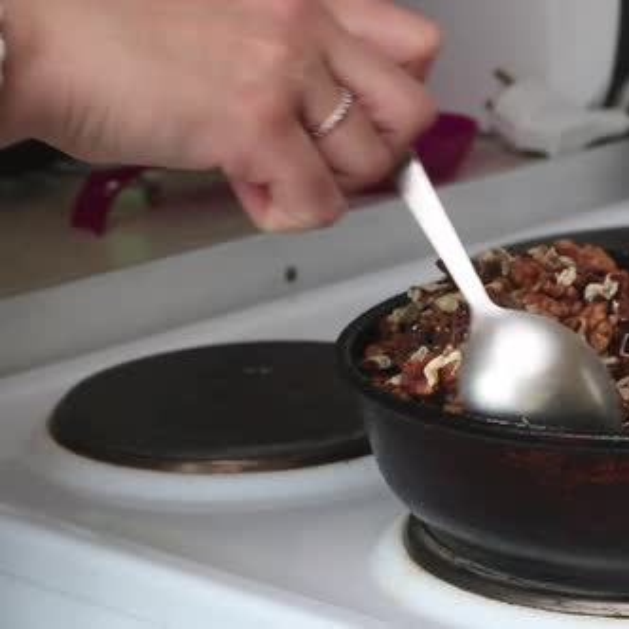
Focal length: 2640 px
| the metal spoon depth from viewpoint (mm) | 907 |
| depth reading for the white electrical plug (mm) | 1449 |
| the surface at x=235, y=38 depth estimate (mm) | 880 |
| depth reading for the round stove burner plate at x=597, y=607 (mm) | 864 |
